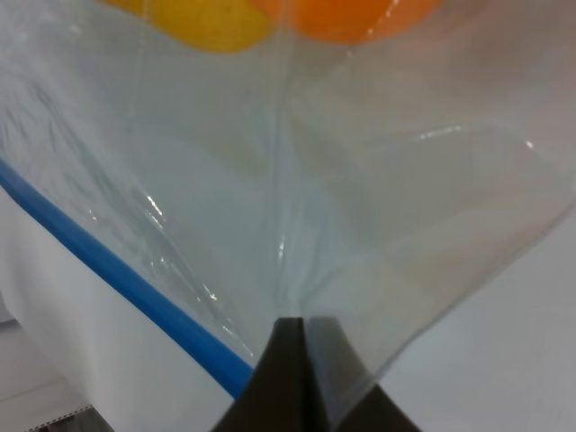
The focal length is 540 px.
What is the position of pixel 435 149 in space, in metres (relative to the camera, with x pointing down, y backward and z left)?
(-0.022, -0.174, -0.048)

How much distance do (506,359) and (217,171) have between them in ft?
0.525

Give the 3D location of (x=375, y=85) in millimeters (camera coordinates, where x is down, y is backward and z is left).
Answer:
(-43, -175, -29)

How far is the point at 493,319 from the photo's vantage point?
155 mm

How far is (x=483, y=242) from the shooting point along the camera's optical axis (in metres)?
0.169

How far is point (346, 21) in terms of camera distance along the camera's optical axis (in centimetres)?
17.5

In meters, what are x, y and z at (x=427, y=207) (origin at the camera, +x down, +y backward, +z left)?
(-0.004, -0.182, -0.048)

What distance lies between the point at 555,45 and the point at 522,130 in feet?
0.075

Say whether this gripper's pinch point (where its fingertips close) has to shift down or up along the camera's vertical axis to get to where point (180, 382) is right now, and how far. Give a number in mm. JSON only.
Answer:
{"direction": "down", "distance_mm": 70}

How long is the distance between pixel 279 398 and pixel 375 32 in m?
0.123

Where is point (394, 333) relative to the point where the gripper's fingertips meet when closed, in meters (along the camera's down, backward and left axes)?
(0.011, -0.079, -0.035)

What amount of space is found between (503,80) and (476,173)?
0.096 ft

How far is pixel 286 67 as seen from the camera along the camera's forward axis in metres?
0.211

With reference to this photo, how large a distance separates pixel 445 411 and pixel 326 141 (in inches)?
4.06

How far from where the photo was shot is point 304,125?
0.214m

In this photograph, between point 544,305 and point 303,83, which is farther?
point 303,83

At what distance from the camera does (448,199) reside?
0.577 ft

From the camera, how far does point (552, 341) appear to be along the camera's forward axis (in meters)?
0.143

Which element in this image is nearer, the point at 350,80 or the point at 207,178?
the point at 350,80

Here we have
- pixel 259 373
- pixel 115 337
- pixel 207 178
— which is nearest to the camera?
pixel 259 373

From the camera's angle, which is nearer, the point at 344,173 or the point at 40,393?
the point at 344,173

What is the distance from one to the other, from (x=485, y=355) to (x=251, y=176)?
0.425 ft

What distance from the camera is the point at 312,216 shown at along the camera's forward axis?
0.732 ft

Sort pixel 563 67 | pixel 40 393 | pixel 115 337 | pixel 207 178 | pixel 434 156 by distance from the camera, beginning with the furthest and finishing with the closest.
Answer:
pixel 40 393
pixel 115 337
pixel 207 178
pixel 434 156
pixel 563 67

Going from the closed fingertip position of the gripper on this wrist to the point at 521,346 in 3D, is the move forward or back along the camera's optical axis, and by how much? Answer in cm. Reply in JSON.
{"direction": "forward", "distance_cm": 3.0}

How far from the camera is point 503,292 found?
0.151 meters

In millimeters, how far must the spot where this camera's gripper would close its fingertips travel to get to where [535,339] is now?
68
